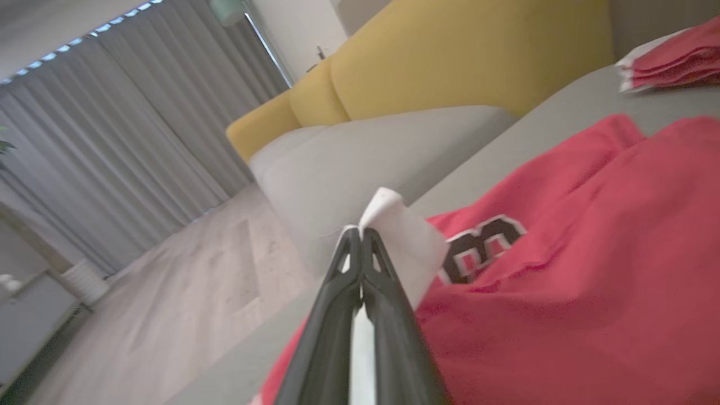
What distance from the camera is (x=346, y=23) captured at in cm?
158.0

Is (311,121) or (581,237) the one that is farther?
(311,121)

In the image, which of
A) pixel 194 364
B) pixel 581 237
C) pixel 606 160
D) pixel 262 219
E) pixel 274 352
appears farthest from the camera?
pixel 262 219

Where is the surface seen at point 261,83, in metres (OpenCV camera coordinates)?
(-1.152, -1.526, 3.176)

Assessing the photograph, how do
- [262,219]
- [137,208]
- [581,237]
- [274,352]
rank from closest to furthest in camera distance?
[581,237], [274,352], [262,219], [137,208]

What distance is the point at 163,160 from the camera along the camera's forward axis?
2.968 metres

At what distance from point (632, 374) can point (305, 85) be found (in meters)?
2.021

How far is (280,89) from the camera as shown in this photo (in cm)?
326.9

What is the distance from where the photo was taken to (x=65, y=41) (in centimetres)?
237.6

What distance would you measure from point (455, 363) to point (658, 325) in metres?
0.098

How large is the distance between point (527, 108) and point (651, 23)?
323 mm

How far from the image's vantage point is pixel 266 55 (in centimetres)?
313.3

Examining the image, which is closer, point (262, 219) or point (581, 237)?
point (581, 237)

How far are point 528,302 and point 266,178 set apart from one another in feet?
4.145

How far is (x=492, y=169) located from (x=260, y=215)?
6.419ft

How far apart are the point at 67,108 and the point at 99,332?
2.312 metres

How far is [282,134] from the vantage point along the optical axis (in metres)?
2.553

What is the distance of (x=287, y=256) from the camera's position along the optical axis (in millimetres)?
1288

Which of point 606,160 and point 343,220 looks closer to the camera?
point 606,160

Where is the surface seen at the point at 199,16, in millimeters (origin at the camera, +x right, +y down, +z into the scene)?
(-1687, -2084, 2798)

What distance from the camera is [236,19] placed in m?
2.596

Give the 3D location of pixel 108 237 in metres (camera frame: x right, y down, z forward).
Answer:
(-2.767, 0.254, 2.923)

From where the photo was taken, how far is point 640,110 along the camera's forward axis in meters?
0.281
